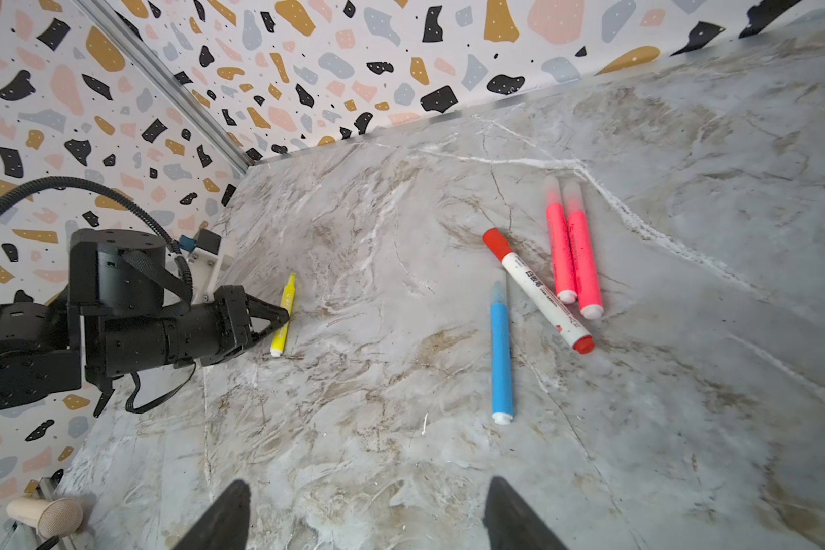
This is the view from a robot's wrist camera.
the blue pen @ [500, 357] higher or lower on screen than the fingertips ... higher
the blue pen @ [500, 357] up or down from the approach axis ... down
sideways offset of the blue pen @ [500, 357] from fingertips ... right by 11 centimetres
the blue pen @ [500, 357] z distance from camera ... 29 centimetres
